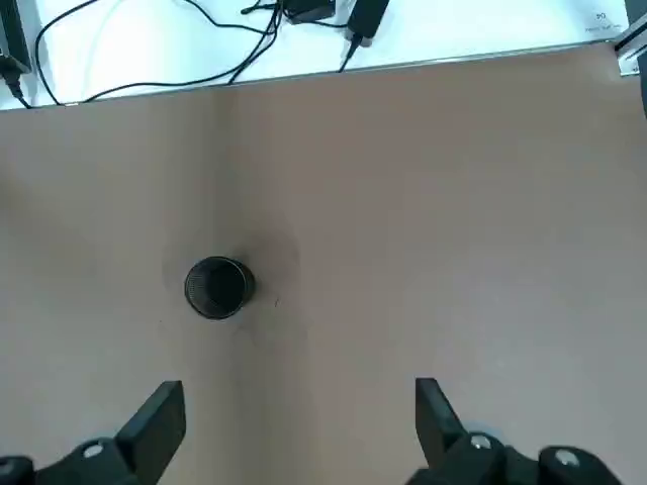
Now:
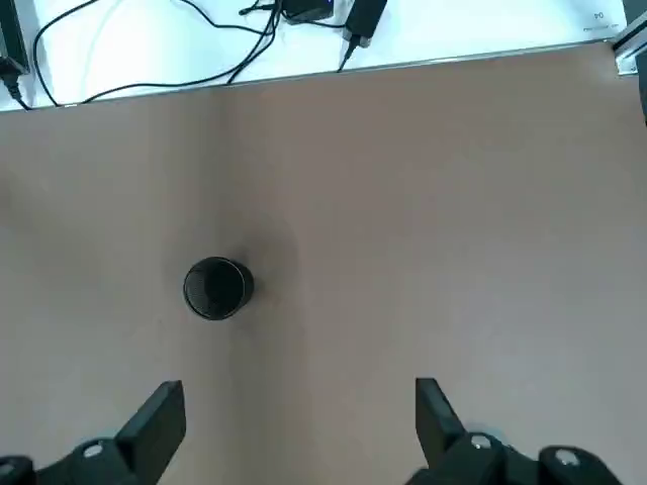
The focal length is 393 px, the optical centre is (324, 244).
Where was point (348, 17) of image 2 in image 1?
[349, 17]
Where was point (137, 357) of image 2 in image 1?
[138, 356]
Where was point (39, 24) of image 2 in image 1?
[41, 24]
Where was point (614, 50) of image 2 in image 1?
[616, 50]
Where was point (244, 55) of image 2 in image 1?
[245, 54]
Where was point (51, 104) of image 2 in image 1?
[52, 103]
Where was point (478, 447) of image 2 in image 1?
on the gripper
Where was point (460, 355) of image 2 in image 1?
[461, 355]
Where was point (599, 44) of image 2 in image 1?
[601, 45]
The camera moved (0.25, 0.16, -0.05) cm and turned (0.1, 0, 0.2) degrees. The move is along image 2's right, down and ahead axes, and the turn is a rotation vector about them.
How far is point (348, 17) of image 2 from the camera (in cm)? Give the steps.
In image 1: (349, 17)
Lens distortion: small
Corrected for the turn = (349, 17) rotated by (-0.1, 0, -0.2) degrees = (348, 18)
Disparity in y = 18 - 17 = 1 px, too small to triangulate
Estimated depth ≈ 66.3 cm
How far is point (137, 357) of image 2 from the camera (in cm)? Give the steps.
In image 1: (138, 356)
Lens distortion: small
Corrected for the turn = (138, 356) rotated by (-0.1, 0, -0.2) degrees = (138, 357)
Disparity in x = 138 - 137 = 1 px, too small to triangulate
Estimated depth ≈ 64.0 cm
